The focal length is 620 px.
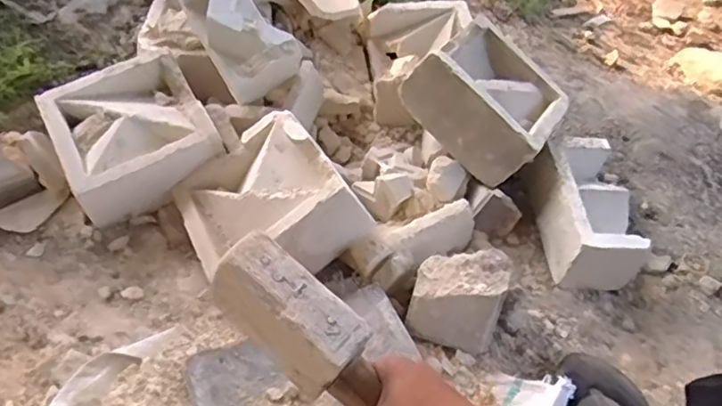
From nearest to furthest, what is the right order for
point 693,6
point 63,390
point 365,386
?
point 365,386 → point 63,390 → point 693,6

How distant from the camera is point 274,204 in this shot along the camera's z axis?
77.8cm

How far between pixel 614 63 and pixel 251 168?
3.130 feet

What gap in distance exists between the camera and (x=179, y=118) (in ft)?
2.791

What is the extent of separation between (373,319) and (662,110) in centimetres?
73.3

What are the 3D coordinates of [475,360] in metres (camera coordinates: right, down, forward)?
(0.141, 0.193, 0.759)

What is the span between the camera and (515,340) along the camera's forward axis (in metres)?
0.796

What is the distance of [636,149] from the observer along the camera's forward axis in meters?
1.024

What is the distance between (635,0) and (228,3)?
1.403 m

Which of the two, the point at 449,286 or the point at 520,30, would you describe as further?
the point at 520,30

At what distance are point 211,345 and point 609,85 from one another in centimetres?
87.8

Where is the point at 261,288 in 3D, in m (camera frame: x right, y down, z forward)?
(-0.082, 0.071, 0.513)

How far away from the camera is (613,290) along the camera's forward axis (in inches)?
34.07

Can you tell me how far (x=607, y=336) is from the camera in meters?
0.815

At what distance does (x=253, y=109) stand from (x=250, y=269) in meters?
0.452

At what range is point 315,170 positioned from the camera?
2.628 feet

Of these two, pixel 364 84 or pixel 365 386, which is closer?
pixel 365 386

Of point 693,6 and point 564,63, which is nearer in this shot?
point 564,63

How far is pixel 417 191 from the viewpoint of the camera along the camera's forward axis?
86.2 cm

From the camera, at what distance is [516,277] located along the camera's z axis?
2.864 feet

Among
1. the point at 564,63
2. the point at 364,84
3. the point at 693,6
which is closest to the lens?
the point at 364,84

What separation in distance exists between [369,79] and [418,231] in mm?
401

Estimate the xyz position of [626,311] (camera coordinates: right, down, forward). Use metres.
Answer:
(0.360, 0.147, 0.839)
